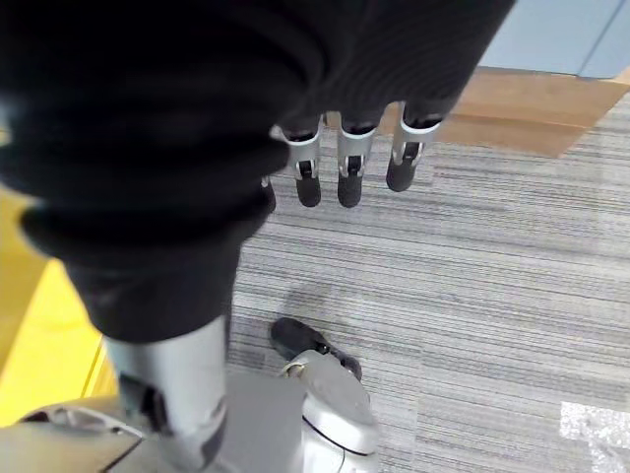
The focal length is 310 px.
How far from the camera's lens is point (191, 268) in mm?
63

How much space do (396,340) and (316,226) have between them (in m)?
0.270

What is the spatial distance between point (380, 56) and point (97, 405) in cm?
18.8

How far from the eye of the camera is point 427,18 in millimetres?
67

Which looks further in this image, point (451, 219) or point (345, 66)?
point (451, 219)

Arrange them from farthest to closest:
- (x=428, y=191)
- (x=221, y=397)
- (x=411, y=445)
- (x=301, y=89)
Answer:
(x=428, y=191), (x=411, y=445), (x=221, y=397), (x=301, y=89)

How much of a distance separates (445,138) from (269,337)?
0.563m

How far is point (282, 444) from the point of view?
18.8cm

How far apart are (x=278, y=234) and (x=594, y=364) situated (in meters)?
0.602

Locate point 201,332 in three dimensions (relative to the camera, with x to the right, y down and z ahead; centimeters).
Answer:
(-2.4, 1.9, 7.4)

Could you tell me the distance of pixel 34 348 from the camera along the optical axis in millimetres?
412

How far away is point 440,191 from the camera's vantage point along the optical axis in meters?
0.640

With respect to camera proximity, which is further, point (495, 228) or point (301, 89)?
point (495, 228)

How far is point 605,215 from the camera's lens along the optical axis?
590mm

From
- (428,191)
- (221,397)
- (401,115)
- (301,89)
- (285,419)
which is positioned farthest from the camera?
(428,191)

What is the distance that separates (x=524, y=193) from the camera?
24.39 inches

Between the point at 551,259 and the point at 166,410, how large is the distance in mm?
710

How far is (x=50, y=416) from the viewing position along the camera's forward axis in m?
0.148

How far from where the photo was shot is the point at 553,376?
52.0 cm

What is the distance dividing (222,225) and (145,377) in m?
0.042

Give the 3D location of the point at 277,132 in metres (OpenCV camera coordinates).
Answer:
(-0.017, -0.085, 0.219)

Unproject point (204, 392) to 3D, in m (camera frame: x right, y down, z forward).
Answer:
(-0.026, 0.037, 0.083)

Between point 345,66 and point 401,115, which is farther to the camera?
point 401,115
